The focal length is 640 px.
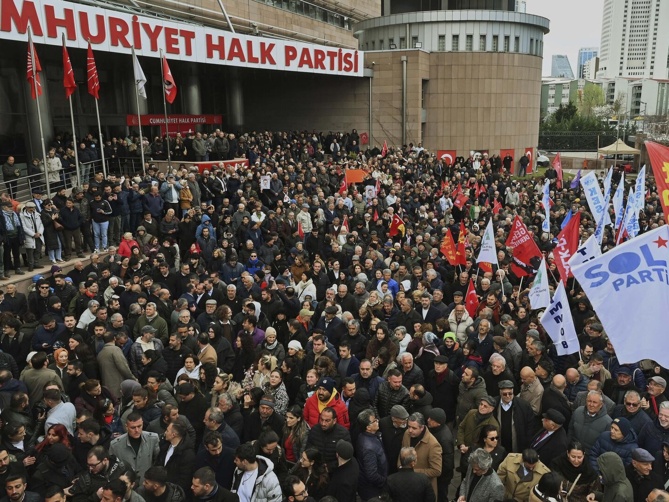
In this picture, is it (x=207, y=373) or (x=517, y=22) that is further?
(x=517, y=22)

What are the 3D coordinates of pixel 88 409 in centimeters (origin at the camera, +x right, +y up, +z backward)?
(-276, -178, -746)

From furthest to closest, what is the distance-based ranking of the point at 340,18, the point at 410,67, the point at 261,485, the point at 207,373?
the point at 340,18, the point at 410,67, the point at 207,373, the point at 261,485

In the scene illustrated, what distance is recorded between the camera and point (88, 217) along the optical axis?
14498 mm

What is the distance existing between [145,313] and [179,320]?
57 centimetres

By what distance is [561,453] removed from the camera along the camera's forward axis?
20.2 ft

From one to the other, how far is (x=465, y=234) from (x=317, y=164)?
9.21 m

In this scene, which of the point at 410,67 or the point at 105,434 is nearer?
the point at 105,434

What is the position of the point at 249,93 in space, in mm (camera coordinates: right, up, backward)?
(-5112, 9559, -39479)

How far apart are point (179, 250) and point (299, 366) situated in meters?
6.85

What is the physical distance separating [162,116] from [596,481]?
25.6 metres

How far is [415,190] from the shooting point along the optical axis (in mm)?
21448

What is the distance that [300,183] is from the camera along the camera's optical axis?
1934 centimetres

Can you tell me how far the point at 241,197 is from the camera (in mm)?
16342

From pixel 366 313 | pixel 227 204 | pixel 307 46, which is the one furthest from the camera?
pixel 307 46

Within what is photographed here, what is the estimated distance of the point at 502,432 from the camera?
700cm

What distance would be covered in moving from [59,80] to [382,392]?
22.7m

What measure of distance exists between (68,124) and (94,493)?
23.0 meters

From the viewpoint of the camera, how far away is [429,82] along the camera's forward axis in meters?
39.2

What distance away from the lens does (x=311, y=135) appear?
30761 mm

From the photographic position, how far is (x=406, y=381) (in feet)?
25.3

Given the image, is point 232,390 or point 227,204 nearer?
point 232,390

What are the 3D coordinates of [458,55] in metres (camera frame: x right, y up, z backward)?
(7.55, 11.87, -38.75)
